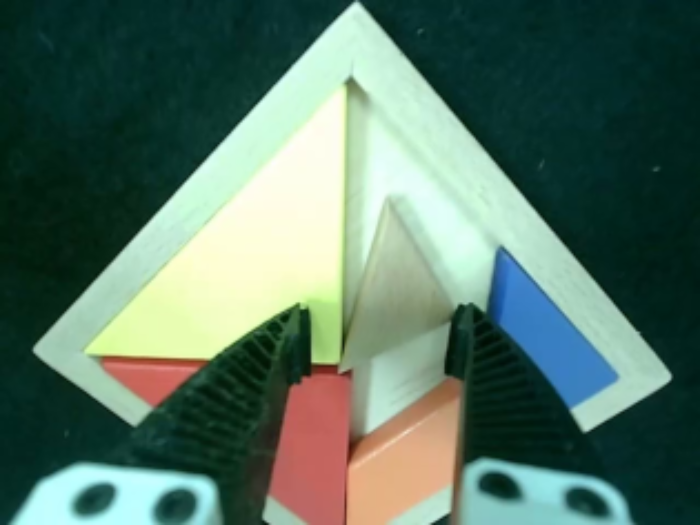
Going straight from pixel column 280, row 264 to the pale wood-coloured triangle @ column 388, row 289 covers 2.9 cm.
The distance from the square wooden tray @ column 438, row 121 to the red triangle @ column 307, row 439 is 9.8 cm.
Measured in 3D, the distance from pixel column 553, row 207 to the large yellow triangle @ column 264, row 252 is 7.3 cm.
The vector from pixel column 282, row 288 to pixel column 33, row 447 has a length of 10.2 cm.
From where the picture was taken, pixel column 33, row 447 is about 15.8 cm away.
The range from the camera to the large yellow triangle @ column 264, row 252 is 12.7 cm.
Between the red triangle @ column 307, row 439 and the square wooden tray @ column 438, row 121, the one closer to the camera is the square wooden tray.
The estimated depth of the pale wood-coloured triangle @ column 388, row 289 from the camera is 13.1 cm.
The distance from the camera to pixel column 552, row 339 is 13.5 cm.
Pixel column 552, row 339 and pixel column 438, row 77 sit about 7.6 cm from each other.
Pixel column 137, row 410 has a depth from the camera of 14.8 cm.
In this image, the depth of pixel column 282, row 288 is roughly 13.1 cm.
